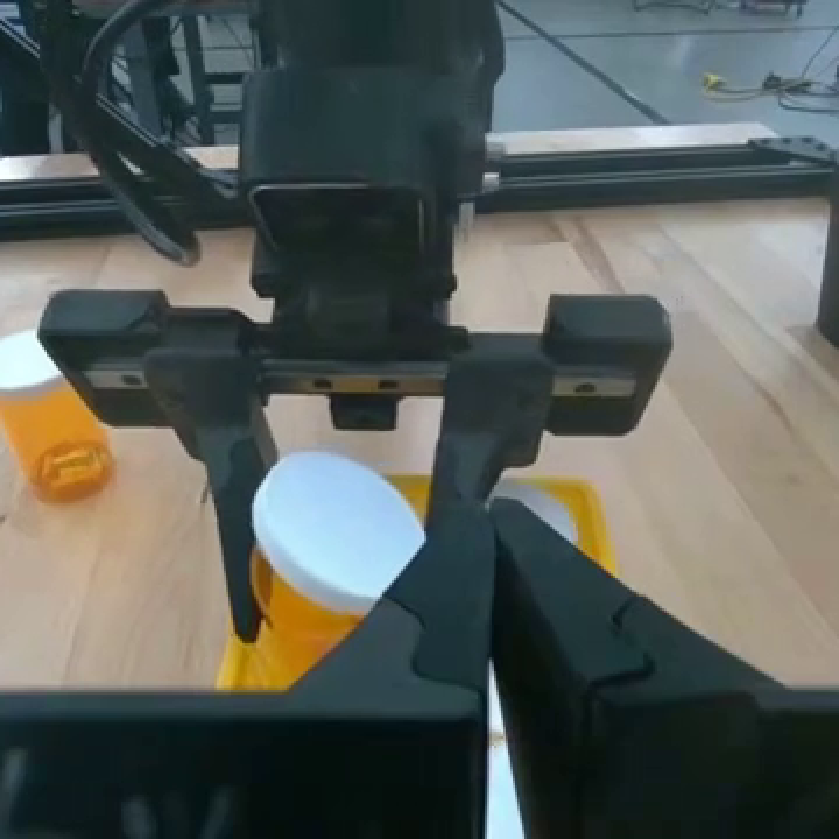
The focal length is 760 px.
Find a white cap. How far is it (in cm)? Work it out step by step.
Position in the image: (339, 532)
Edges: (285, 581), (375, 474)
Apparent size = √((375 − 285)² + (581 − 474)²) = 140 px
True size ≈ 3.5 cm
Depth = focal length × true size / apparent size = 760 × 3.5 / 140 = 19.0 cm
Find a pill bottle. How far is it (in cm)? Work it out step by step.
Position in the image: (50, 422)
Edges: (3, 339), (86, 495)
Apparent size = √((86 − 3)² + (495 − 339)²) = 177 px
True size ≈ 7.5 cm
Depth = focal length × true size / apparent size = 760 × 7.5 / 177 = 32.2 cm
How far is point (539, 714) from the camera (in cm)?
7.7
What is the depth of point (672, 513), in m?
0.331
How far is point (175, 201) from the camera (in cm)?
55.9
